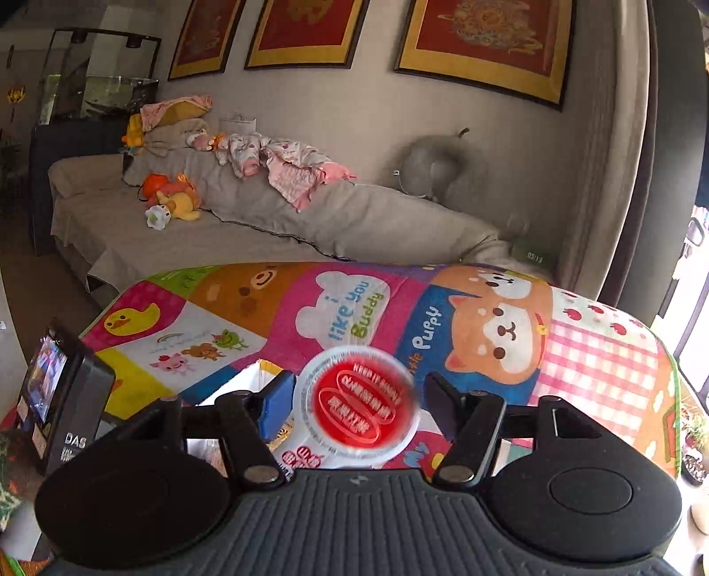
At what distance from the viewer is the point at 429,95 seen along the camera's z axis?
1.122 meters

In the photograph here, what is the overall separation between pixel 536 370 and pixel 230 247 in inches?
40.32

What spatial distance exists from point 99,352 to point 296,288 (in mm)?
354

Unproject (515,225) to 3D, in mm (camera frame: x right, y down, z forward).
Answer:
(573, -269, 1112)

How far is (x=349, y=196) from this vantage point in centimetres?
114.9

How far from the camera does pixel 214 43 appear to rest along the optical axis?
4.988ft

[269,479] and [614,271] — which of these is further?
[614,271]

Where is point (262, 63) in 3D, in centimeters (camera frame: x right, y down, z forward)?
(-52.2, -126.1, 139.8)

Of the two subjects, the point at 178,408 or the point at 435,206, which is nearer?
the point at 178,408

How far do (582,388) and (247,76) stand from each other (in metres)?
1.995

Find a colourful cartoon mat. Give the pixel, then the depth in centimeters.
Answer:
(576,355), 38.4 centimeters

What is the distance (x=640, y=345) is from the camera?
362 millimetres

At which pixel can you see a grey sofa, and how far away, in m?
(266, 231), 1.293 m

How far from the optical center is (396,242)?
3.546ft

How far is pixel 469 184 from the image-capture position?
1.058 m

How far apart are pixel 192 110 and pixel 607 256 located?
2.122 metres

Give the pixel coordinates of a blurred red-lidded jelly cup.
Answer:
(359,403)

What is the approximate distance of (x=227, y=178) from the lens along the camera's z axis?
4.506 ft

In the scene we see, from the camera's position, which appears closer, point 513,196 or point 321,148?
point 513,196

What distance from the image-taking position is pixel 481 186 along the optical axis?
1.065 m
